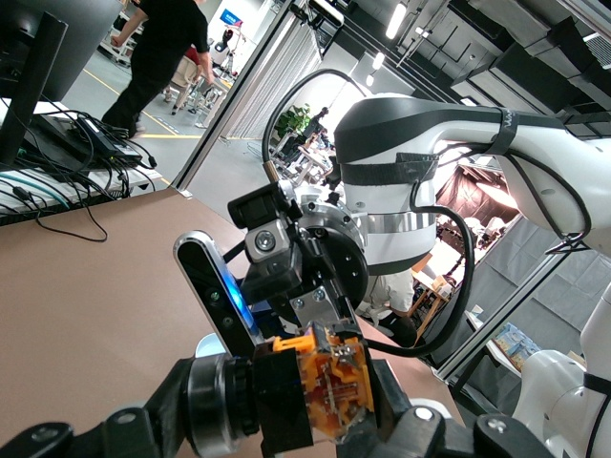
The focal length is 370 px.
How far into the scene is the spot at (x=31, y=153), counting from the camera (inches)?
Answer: Roughly 34.0 inches.
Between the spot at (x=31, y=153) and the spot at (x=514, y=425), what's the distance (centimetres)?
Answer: Roughly 106.8 centimetres.
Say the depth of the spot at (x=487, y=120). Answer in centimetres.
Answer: Roughly 38.7 centimetres.
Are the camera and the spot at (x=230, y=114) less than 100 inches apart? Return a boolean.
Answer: True
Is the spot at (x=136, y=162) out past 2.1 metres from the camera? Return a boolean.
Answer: False
